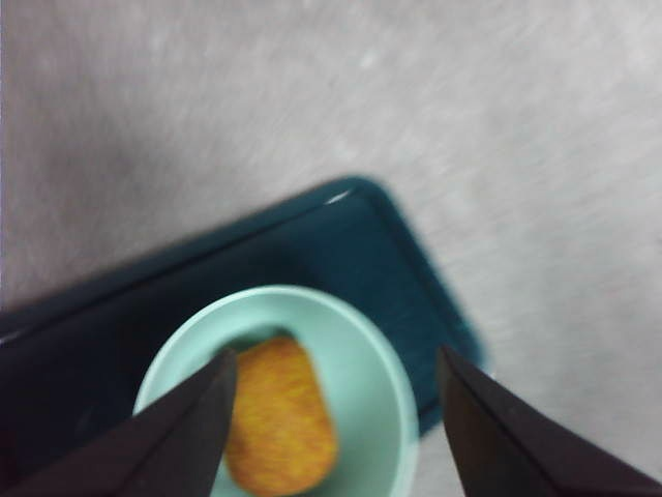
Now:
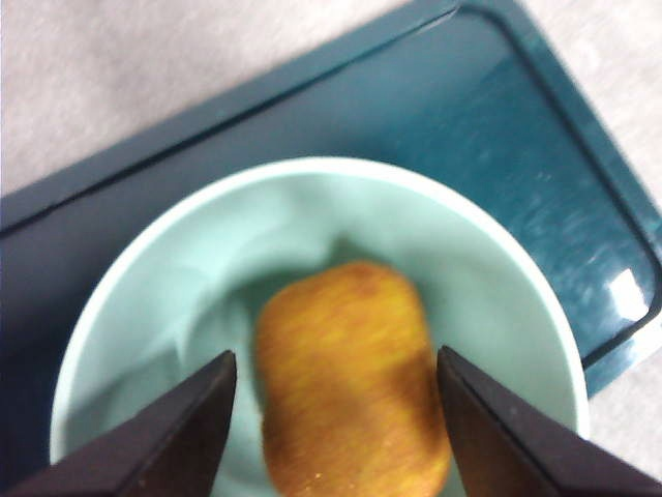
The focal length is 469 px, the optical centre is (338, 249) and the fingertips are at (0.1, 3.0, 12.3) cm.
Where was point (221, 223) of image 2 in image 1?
[216, 320]
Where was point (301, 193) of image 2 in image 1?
[260, 303]
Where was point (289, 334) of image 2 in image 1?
[243, 381]
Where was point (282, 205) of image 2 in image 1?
[248, 309]
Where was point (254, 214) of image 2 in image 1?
[233, 314]
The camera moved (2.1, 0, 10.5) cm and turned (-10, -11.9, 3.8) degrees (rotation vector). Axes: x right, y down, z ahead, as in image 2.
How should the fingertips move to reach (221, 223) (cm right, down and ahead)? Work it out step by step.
Match in image 1: (216, 320)
Lens distortion: small
Corrected for the turn = (216, 320) rotated by (10, 11.9, -3.8) degrees = (319, 241)
Shift in x = 319 - 221 = 98 px
Pixels from centre = 319 - 338 = -19 px
Depth = (focal length × move right - pixels from centre × move ahead) / shift = (469 × 2.1 - (-19) × 10.5) / 98 = (984.9 - (-199.5)) / 98 = 1184.4 / 98 = 12.1 cm
Right of the camera = (x - centre x) × depth / focal length = (221 - 338) × 12.1 / 469 = -3.0 cm
Down from the camera = (y - centre y) × depth / focal length = (223 - 249) × 12.1 / 469 = -0.7 cm
Offset = (right, down, depth) - fingertips = (-3.0, -0.7, 12.1) - (0.1, 3.0, 12.3) = (-3.1, -3.7, -0.2) cm
Between the fingers? no
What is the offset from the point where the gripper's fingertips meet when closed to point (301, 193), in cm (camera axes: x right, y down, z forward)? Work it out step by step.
Match in image 1: (260, 303)
Lens distortion: small
Corrected for the turn = (260, 303) rotated by (10, 11.9, -3.8) degrees = (359, 222)
Shift in x = 359 - 301 = 58 px
Pixels from centre = 359 - 338 = 21 px
Depth = (focal length × move right - pixels from centre × move ahead) / shift = (469 × 2.1 - 21 × 10.5) / 58 = (984.9 - 220.5) / 58 = 764.4 / 58 = 13.2 cm
Right of the camera = (x - centre x) × depth / focal length = (301 - 338) × 13.2 / 469 = -1.0 cm
Down from the camera = (y - centre y) × depth / focal length = (193 - 249) × 13.2 / 469 = -1.6 cm
Offset = (right, down, depth) - fingertips = (-1.0, -1.6, 13.2) - (0.1, 3.0, 12.3) = (-1.1, -4.6, 0.9) cm
Between the fingers? no
